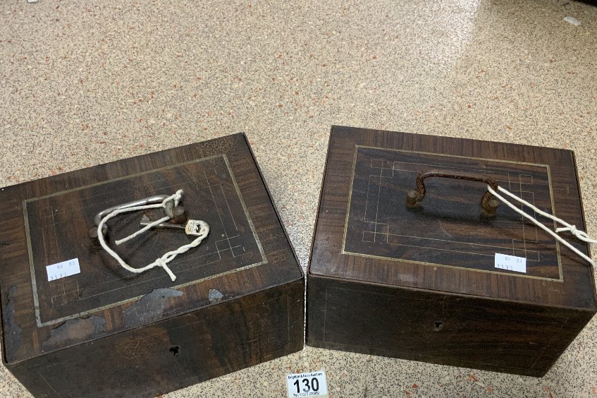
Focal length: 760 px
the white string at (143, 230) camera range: 75.0 cm
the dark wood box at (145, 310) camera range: 71.8 cm
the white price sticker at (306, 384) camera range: 86.1 cm
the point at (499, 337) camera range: 79.6 cm
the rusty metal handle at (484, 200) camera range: 77.7 cm
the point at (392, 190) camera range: 79.8 cm
